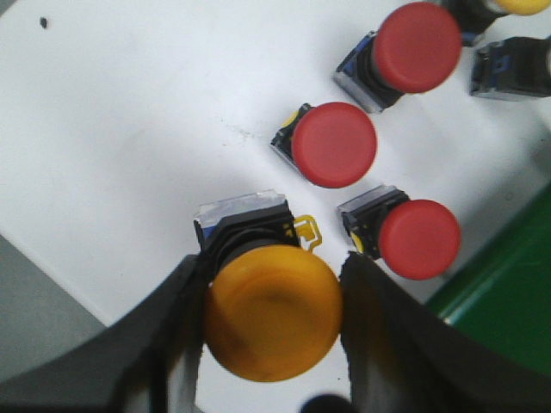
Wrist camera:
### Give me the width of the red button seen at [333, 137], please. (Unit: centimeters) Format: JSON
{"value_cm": 3.8}

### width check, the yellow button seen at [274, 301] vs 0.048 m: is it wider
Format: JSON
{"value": false}

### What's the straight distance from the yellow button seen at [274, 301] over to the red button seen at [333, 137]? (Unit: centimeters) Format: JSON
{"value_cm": 9.5}

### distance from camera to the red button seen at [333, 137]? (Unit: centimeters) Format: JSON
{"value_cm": 18.5}

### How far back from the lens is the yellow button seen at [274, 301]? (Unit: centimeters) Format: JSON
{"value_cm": 11.0}

